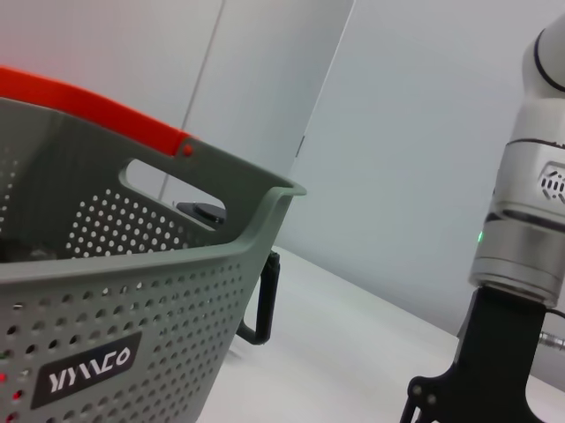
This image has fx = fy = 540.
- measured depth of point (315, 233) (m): 1.004
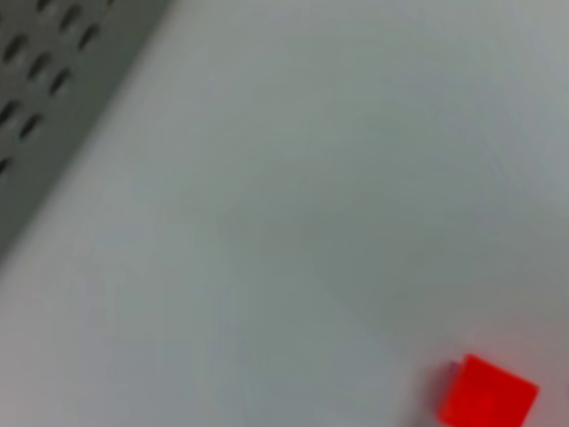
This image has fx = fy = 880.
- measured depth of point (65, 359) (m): 0.204
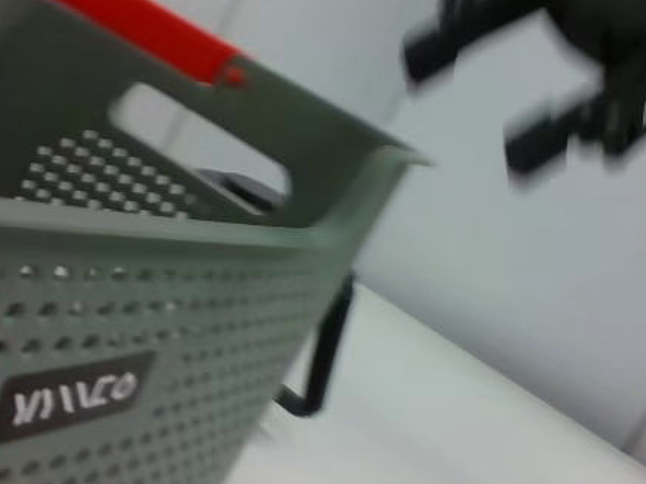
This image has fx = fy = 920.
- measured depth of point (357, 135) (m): 0.411
